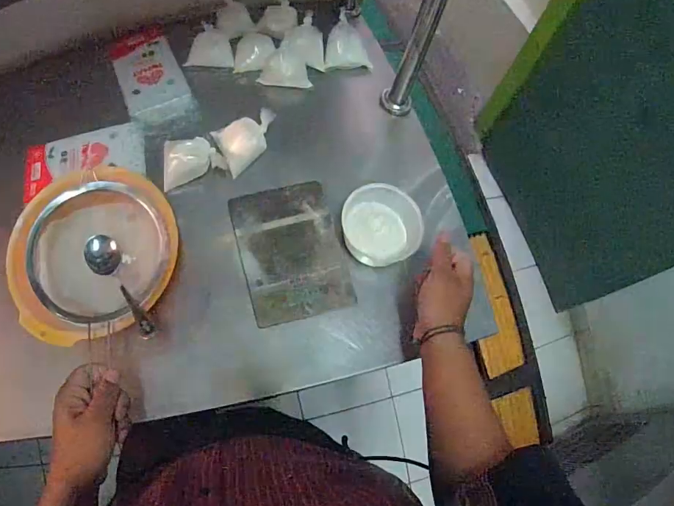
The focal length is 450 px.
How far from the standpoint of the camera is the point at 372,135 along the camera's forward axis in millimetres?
725

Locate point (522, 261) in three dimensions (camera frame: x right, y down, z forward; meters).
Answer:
(0.667, 0.022, 1.520)

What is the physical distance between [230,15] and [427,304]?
596mm

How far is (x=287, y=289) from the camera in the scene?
593 mm

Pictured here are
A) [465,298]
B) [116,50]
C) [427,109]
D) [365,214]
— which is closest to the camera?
[465,298]

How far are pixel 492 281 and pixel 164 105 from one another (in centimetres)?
122.6

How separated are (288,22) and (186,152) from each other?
311 mm

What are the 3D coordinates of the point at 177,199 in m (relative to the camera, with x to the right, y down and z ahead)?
(-0.224, -0.078, 0.611)

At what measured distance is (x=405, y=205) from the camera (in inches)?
24.72

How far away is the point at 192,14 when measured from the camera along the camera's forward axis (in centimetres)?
71.3

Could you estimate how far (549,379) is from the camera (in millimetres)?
1403

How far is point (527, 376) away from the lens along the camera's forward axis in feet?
4.692

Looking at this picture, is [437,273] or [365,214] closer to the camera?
[437,273]

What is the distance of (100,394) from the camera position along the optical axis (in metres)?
0.382

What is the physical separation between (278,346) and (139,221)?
244 mm

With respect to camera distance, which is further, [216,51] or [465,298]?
[216,51]

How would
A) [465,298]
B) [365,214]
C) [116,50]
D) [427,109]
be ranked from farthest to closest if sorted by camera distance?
[427,109] → [116,50] → [365,214] → [465,298]

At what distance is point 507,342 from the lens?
1.443 metres

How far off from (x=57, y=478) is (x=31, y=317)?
0.684ft

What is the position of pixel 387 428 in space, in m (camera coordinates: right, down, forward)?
(0.163, 0.496, 1.231)

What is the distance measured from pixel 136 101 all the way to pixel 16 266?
35.0 centimetres

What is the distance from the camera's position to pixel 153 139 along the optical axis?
65.1 cm
